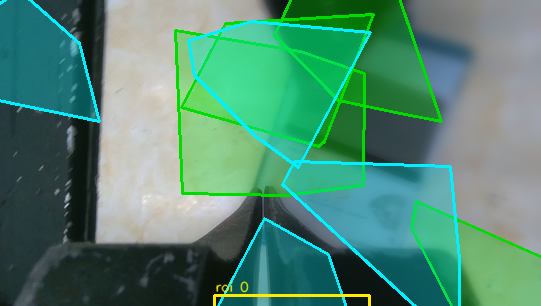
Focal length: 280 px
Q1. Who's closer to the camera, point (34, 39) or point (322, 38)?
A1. point (322, 38)

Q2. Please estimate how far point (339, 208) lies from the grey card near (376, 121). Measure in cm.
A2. about 6 cm

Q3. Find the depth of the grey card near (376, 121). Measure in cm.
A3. about 16 cm

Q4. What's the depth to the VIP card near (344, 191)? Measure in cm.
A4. about 17 cm

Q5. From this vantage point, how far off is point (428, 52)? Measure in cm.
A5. about 16 cm

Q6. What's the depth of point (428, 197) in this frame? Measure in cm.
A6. about 18 cm

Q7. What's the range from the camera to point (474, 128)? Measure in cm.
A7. about 18 cm

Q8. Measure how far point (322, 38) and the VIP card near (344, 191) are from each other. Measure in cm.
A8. about 9 cm

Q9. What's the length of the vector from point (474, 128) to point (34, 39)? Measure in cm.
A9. about 29 cm

